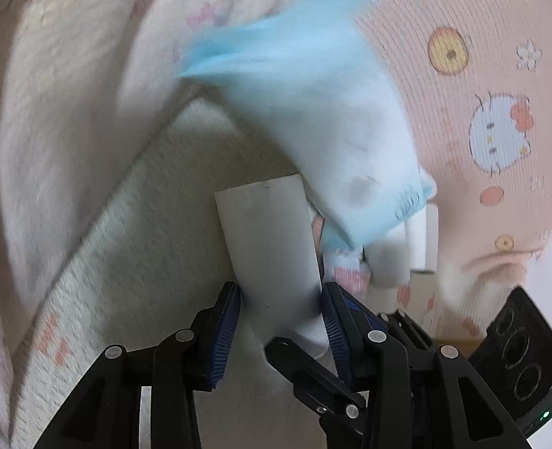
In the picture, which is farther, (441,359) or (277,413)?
(277,413)

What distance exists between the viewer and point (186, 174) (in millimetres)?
121

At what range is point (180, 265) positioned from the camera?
0.384 ft

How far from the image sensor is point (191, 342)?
2.92 inches

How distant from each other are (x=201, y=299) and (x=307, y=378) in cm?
6.7

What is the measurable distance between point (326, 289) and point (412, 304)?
1.033ft

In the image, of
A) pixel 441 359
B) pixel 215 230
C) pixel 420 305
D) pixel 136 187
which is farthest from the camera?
pixel 420 305

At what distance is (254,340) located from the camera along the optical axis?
0.458 ft

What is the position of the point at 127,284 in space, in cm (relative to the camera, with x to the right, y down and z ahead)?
(-6.9, 2.8, 9.9)

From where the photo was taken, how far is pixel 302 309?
11.5 centimetres

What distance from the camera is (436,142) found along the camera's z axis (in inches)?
12.25

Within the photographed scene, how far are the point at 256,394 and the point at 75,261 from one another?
133 mm

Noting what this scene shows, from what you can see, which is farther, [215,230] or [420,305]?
[420,305]

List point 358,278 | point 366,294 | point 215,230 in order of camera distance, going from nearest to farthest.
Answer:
point 215,230, point 358,278, point 366,294

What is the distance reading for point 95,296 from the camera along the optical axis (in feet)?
0.287

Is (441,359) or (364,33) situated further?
(364,33)

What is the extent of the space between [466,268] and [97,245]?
30.40 inches

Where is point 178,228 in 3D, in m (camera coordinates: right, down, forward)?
(-0.049, 0.002, 0.117)

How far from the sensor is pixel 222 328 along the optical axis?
0.085m

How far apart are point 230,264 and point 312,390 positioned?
8.0 centimetres

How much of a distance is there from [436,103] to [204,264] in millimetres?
344

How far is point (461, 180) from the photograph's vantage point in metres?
0.370

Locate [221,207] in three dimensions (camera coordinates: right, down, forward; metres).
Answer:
(-0.024, -0.007, 0.110)
